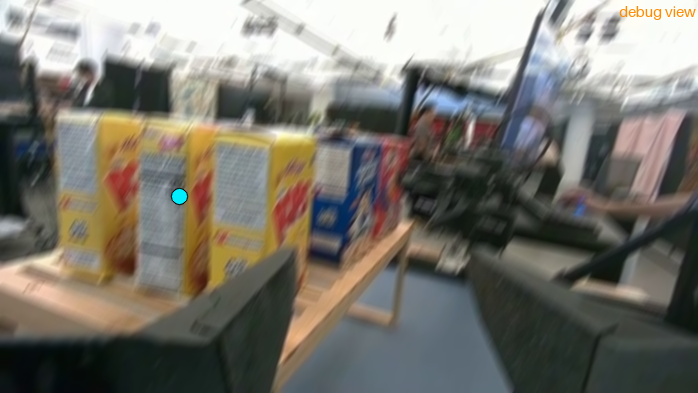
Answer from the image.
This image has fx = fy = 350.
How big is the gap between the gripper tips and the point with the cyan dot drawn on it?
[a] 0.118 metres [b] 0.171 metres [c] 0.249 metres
b
